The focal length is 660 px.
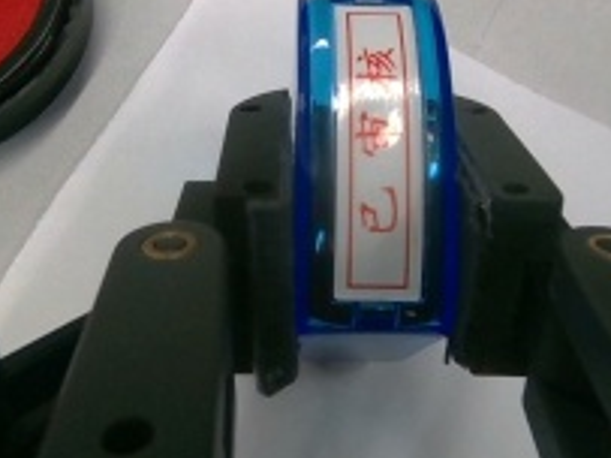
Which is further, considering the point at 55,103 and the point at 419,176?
the point at 55,103

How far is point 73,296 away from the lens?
0.12m

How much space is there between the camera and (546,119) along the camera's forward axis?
5.62 inches

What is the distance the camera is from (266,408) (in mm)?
121

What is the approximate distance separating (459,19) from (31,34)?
90 millimetres

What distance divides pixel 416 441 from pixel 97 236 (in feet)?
0.23

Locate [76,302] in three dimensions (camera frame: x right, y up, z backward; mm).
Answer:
(-42, -14, -122)

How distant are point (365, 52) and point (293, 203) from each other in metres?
0.02

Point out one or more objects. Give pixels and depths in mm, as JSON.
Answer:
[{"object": "blue stamp", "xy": [371, 155], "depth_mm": 75}]

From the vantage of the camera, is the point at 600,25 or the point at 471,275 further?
the point at 600,25

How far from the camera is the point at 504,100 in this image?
0.468 feet

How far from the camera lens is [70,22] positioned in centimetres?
12.6

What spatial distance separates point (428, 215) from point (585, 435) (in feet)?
0.10

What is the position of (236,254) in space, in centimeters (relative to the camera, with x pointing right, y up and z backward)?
(-0.8, -0.3, -8.0)

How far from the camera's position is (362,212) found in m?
0.08

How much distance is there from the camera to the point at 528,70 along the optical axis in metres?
0.14

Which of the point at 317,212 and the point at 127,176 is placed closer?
the point at 317,212

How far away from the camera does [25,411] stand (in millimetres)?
67
